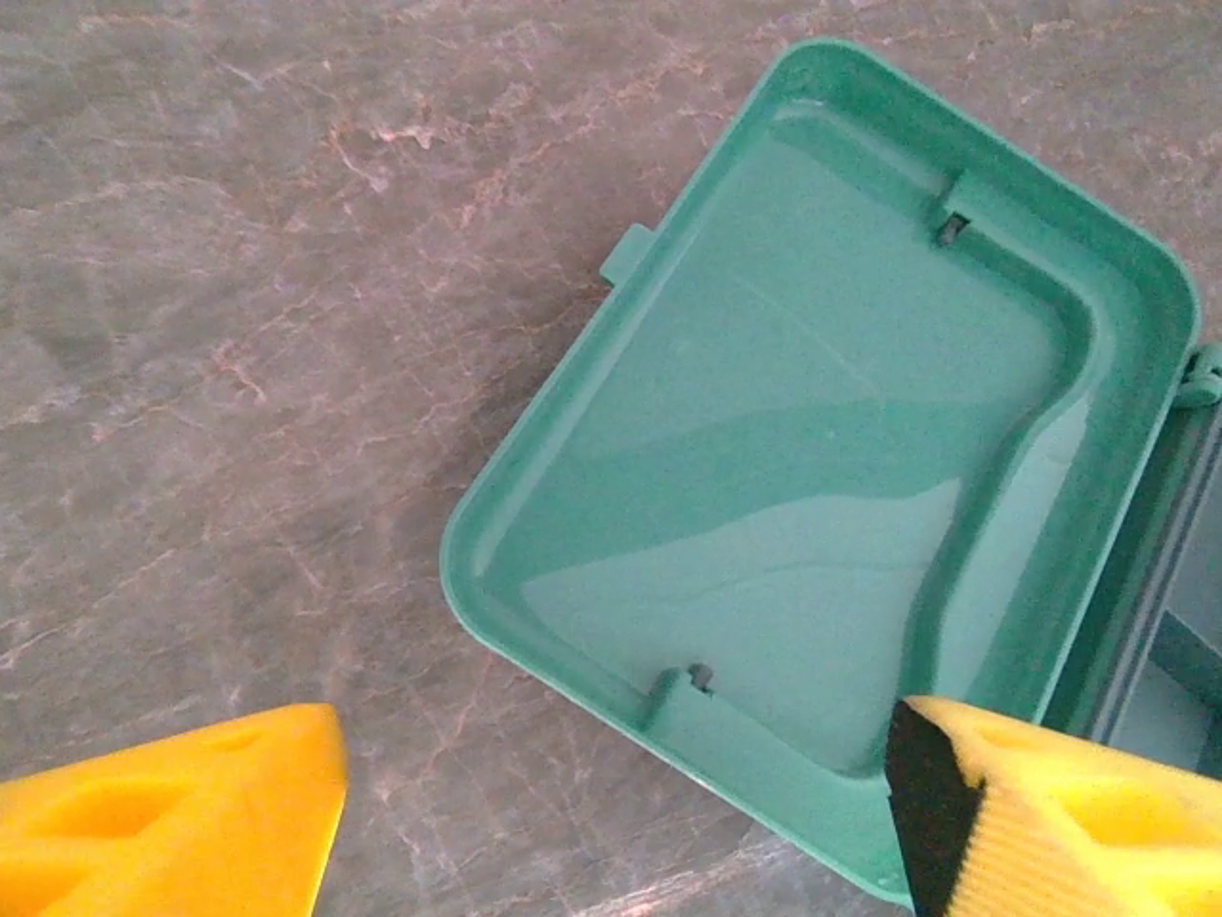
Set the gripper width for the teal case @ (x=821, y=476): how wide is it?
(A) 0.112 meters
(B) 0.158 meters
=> (B)
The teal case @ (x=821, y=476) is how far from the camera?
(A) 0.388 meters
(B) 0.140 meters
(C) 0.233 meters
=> (C)
